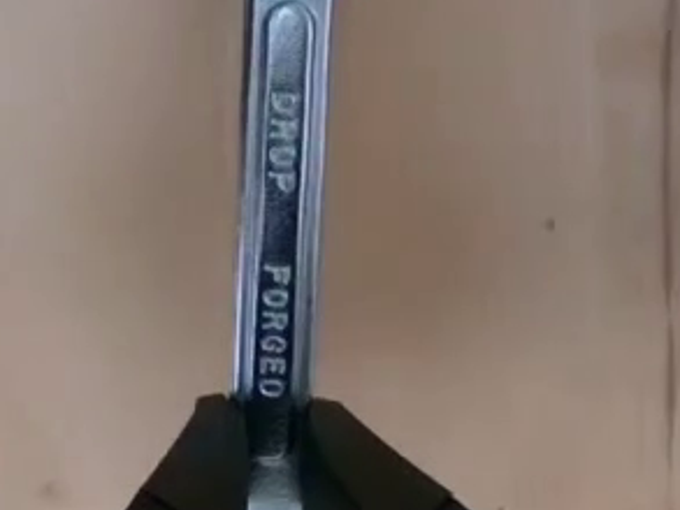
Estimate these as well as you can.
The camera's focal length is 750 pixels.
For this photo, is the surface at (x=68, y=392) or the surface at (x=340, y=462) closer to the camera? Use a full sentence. Checking the surface at (x=68, y=392) against the surface at (x=340, y=462), the one with less depth is the surface at (x=340, y=462).
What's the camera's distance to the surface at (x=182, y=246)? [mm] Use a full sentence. Judging by eye, the surface at (x=182, y=246) is 116 millimeters from the camera.
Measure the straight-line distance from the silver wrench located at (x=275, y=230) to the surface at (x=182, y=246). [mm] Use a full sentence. The actual distance between the silver wrench located at (x=275, y=230) and the surface at (x=182, y=246) is close to 20 millimeters.
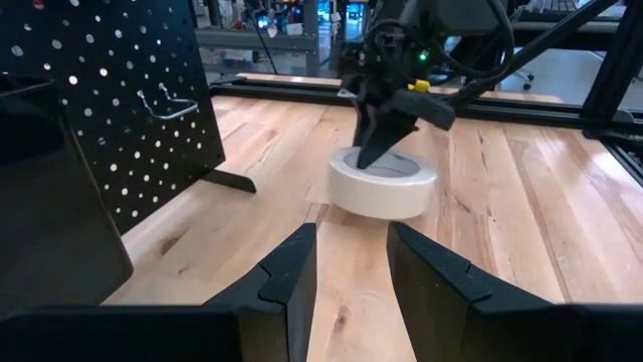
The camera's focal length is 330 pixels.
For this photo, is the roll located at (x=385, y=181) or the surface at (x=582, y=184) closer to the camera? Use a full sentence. Checking the roll located at (x=385, y=181) against the surface at (x=582, y=184), the one with less depth is the roll located at (x=385, y=181).
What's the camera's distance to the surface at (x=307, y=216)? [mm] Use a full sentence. Judging by eye, the surface at (x=307, y=216) is 361 millimeters from the camera.
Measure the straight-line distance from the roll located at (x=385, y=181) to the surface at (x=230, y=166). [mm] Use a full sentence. The actual distance between the roll located at (x=385, y=181) and the surface at (x=230, y=166) is close to 244 millimeters.
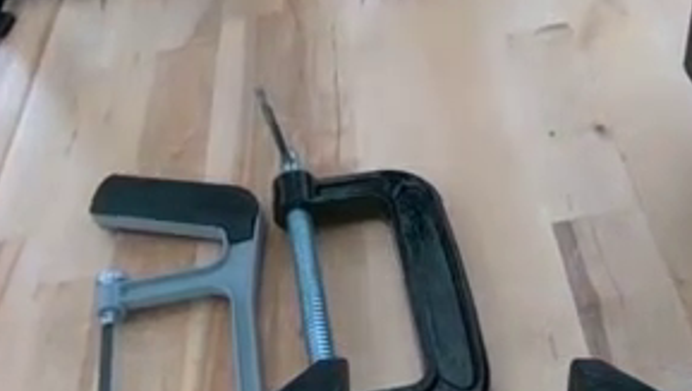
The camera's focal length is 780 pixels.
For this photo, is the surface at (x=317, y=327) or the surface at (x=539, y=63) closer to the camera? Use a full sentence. Checking the surface at (x=317, y=327) against the surface at (x=539, y=63), the one with less depth is the surface at (x=317, y=327).
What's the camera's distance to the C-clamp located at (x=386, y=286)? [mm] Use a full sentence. Judging by eye, the C-clamp located at (x=386, y=286) is 360 millimeters from the camera.
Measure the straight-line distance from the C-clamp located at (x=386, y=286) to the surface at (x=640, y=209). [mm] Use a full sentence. The actual distance between the C-clamp located at (x=386, y=286) and the surface at (x=640, y=209) is close to 126 millimeters.
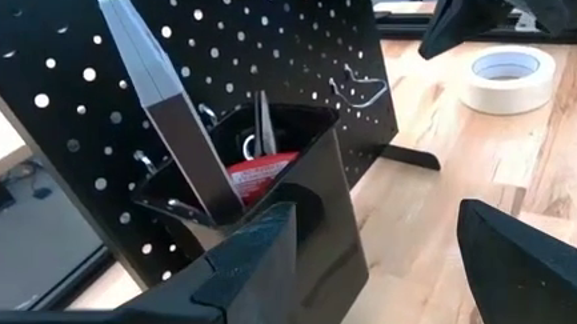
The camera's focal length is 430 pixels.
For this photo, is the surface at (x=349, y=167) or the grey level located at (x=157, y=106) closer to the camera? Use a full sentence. Checking the surface at (x=349, y=167) against the grey level located at (x=157, y=106), the one with less depth is the grey level located at (x=157, y=106).
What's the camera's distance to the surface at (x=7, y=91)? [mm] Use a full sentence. Judging by eye, the surface at (x=7, y=91) is 205 millimeters from the camera.
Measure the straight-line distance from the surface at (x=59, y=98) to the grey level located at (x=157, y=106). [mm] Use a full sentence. The actual distance between the surface at (x=59, y=98) and the grey level located at (x=157, y=106) is close to 83 millimeters.
